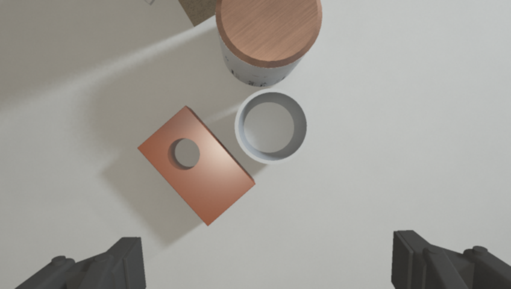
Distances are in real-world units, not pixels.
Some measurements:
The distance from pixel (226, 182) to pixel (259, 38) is 5.1 in.
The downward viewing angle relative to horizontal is 87°.
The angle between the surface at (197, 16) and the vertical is 0°.
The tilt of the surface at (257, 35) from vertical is 90°.
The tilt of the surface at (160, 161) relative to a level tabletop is 0°.
